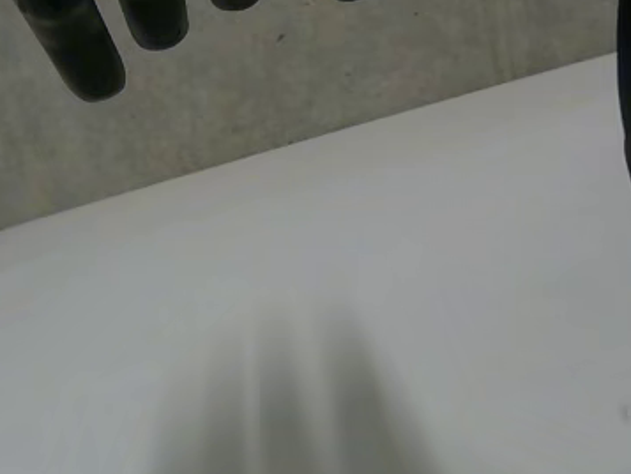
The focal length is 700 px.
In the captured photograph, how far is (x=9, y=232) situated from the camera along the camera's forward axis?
68.9 cm

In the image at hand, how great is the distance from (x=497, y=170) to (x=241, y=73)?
1.013 feet

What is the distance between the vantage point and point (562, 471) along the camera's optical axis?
0.198 m

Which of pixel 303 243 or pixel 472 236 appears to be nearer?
pixel 472 236

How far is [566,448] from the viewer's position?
0.678 feet

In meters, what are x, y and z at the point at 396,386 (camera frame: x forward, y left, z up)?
(0.265, -0.032, -0.058)

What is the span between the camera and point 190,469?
254 millimetres

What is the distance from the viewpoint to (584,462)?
0.653 feet

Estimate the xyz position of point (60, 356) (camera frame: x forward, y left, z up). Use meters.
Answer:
(0.384, 0.137, -0.065)

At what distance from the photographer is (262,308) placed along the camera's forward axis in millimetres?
367

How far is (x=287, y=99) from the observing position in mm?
688

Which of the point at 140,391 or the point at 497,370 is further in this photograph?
the point at 140,391

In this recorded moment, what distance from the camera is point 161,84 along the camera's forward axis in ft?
2.213

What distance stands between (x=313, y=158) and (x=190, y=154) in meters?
0.142

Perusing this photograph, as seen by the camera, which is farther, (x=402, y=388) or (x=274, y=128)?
(x=274, y=128)

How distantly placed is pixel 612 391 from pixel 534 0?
0.545m

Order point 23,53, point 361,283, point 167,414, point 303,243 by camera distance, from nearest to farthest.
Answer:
point 167,414, point 361,283, point 303,243, point 23,53

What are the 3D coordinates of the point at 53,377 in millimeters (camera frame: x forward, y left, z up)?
(362, 133, -72)

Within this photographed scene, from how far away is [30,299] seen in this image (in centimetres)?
48.8

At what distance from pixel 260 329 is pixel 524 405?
149 mm

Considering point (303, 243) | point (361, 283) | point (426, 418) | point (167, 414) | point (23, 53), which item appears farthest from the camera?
point (23, 53)

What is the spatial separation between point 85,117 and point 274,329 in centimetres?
42.4

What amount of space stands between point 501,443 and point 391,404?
0.161 ft
